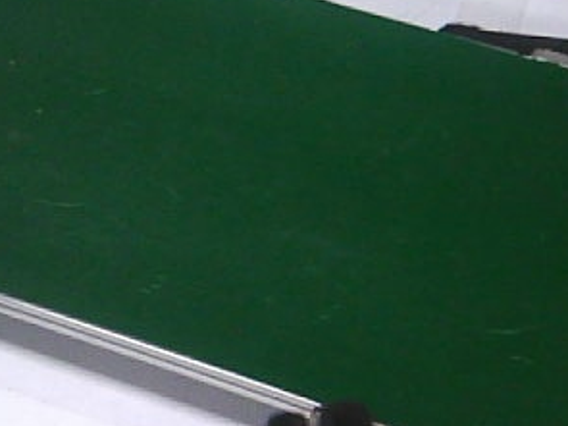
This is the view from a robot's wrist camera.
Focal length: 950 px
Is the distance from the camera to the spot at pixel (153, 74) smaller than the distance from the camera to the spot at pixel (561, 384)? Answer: No
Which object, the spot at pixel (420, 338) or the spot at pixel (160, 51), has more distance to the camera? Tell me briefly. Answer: The spot at pixel (160, 51), by depth.
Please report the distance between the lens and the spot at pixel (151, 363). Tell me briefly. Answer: The camera is 308 millimeters from the spot at pixel (151, 363).
